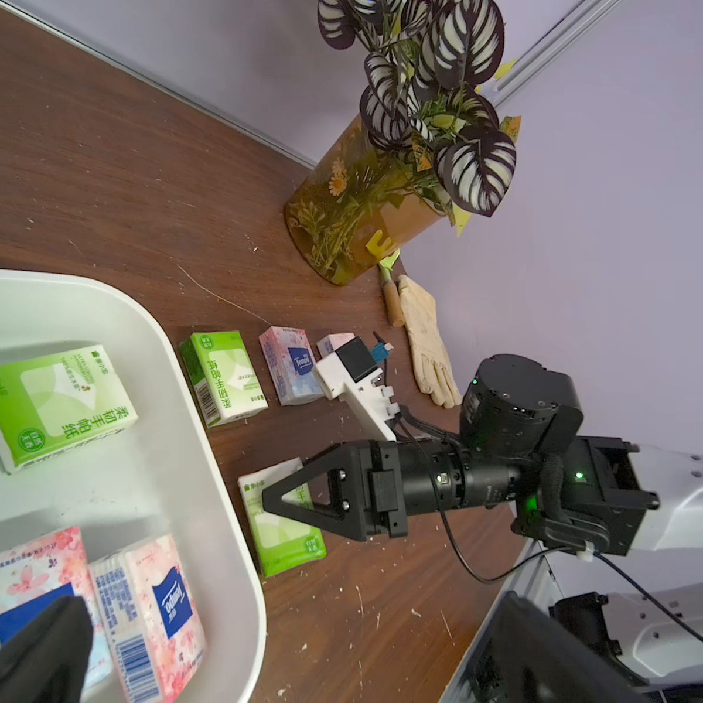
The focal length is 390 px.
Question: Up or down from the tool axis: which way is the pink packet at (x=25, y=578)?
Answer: down

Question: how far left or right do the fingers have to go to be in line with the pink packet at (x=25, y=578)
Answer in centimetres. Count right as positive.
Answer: -13.3

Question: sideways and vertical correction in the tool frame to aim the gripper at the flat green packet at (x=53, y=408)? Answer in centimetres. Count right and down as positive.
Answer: (-14.2, 2.7)

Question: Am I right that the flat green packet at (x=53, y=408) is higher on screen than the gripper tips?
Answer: yes

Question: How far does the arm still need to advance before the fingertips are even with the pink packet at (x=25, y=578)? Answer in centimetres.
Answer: 6.7

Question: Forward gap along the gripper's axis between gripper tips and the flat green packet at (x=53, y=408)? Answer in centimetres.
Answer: 13.2

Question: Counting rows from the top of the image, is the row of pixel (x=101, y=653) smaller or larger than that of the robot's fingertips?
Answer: larger

